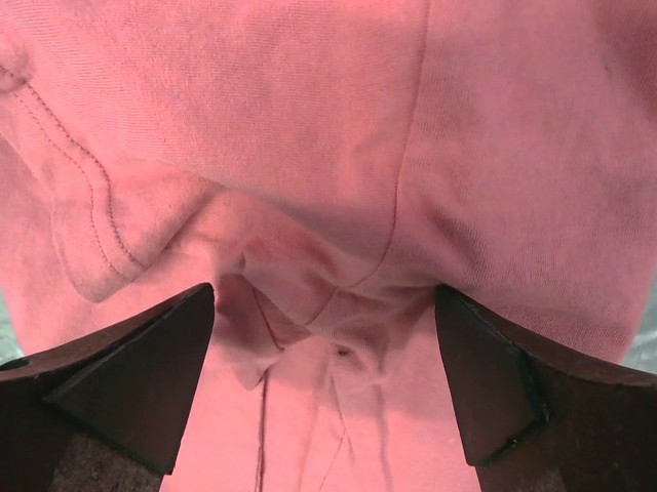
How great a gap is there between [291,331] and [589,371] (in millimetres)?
109

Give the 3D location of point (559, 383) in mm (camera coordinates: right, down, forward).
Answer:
(37, 23, 66)

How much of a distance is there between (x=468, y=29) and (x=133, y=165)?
4.50 inches

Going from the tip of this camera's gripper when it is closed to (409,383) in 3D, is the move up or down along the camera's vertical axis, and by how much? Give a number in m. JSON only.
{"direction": "down", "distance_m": 0.040}

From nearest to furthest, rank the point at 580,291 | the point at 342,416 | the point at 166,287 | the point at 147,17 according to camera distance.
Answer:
1. the point at 147,17
2. the point at 580,291
3. the point at 166,287
4. the point at 342,416

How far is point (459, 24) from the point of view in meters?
0.112

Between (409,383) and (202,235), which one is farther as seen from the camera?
(409,383)

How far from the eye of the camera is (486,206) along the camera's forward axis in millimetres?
129

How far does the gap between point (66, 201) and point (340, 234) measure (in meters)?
0.096

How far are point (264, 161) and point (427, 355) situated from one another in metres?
0.098

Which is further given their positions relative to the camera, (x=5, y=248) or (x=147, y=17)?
(x=5, y=248)

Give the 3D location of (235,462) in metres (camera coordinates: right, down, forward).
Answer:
(-0.052, 0.113, 0.206)

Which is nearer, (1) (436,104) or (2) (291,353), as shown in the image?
(1) (436,104)

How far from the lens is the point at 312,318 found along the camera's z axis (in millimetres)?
149

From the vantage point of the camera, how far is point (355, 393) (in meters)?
0.173

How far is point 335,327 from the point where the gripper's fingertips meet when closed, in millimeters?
13

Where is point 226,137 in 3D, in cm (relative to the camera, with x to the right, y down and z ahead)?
(-3.4, -3.2, 12.3)

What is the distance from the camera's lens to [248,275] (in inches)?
5.71

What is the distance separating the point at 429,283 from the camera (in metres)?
0.140

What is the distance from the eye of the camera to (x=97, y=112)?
12.5 cm

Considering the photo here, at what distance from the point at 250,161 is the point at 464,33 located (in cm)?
7.2

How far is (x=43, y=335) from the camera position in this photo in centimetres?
17.2

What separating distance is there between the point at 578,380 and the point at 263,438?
0.169m

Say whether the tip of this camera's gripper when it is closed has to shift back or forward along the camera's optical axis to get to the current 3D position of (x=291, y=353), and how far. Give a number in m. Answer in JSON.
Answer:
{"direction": "forward", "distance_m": 0.022}

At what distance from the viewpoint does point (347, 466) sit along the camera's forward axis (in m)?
0.197

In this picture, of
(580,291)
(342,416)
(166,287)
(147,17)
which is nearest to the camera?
(147,17)

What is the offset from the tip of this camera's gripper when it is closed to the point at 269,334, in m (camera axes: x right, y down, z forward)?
(-0.021, 0.017, 0.010)
